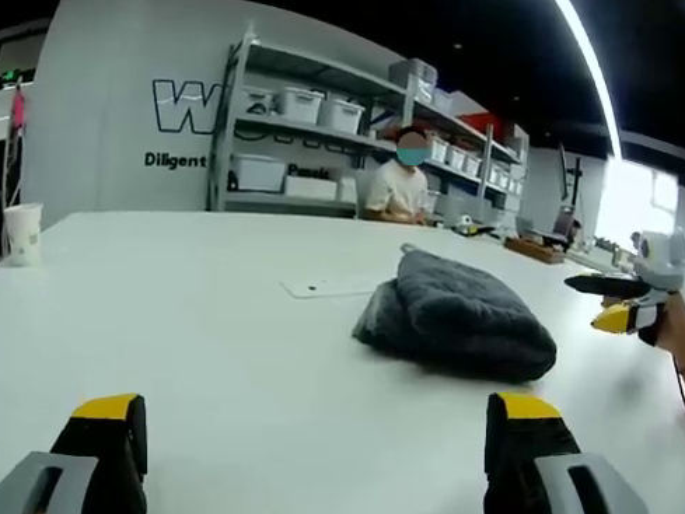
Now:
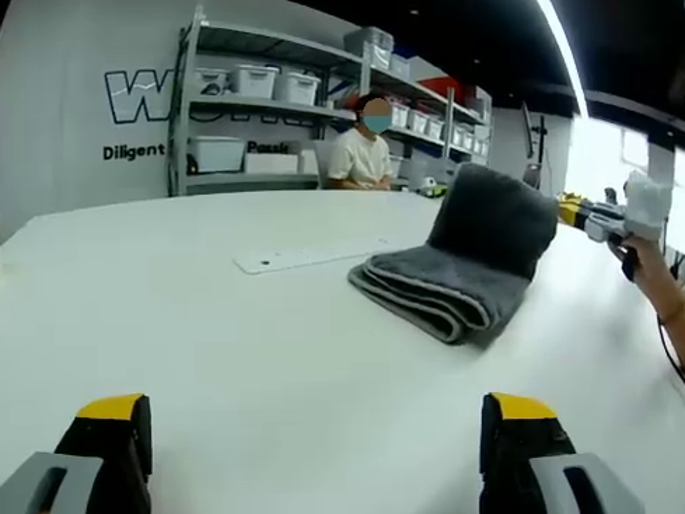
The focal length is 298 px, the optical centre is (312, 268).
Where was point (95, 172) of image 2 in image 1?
[136, 177]
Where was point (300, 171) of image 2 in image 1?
[338, 198]
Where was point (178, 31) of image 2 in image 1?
[228, 47]
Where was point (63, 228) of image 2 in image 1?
[104, 227]
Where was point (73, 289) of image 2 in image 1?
[115, 287]
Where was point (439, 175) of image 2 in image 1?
[474, 214]
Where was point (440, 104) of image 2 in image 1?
[479, 141]
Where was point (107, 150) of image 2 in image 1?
[149, 156]
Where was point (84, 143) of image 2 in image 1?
[127, 147]
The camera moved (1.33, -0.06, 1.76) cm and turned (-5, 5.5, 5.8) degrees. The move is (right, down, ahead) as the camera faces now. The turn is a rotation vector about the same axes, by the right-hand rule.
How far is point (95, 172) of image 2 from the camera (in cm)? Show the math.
In image 1: (136, 177)
Lens distortion: too large to triangulate
Depth ≈ 181.1 cm
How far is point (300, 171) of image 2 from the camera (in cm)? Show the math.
In image 1: (338, 198)
Lens distortion: small
Corrected for the turn = (338, 198) rotated by (5, -5.5, -5.8) degrees = (301, 169)
Parallax in y = 169 − 171 = -2 px, too small to triangulate
Depth ≈ 251.5 cm
